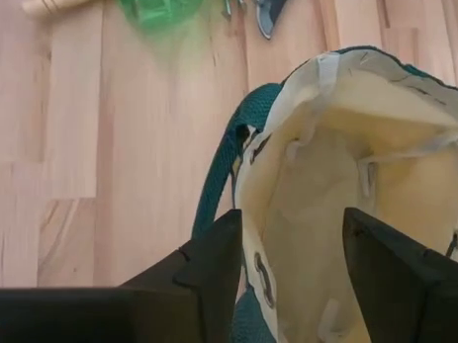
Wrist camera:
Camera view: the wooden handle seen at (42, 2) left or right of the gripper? Left.
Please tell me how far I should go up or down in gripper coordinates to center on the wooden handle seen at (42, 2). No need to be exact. Up 0.09 meters.
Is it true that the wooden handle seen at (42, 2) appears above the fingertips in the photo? Yes.
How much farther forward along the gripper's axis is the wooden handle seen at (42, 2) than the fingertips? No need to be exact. Roughly 0.23 meters.
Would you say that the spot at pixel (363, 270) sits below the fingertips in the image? Yes.
